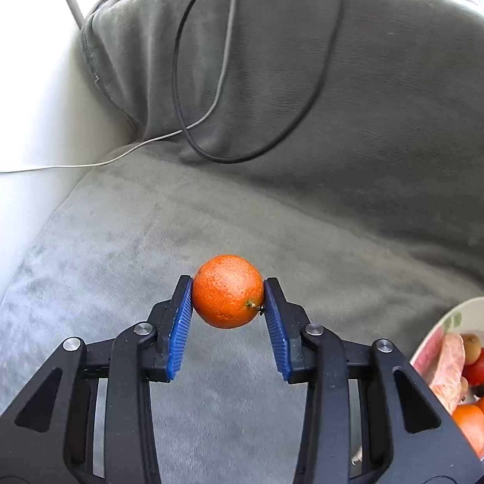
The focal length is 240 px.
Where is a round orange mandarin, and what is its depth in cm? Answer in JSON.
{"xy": [228, 291], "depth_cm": 10.2}
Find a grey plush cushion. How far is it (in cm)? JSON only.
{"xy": [130, 225], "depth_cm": 23.6}
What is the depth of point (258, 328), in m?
0.165
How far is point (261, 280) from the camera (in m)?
0.113
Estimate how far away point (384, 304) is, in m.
0.148
